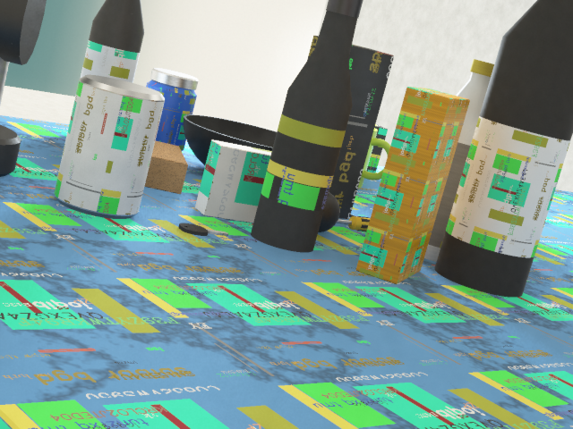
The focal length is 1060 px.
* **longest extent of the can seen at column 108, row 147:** 12.1cm
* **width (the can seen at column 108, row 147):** 7.2cm
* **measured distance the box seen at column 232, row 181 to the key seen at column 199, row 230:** 9.5cm
